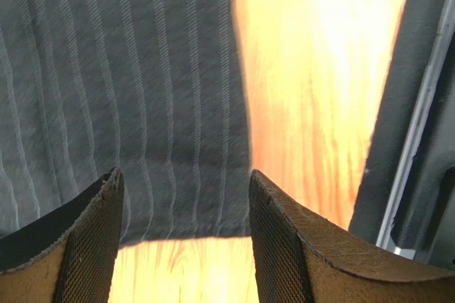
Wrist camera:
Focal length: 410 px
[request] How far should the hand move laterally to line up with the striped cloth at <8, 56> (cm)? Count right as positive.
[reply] -7.5
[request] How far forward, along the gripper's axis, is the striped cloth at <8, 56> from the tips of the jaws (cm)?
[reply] 5.3
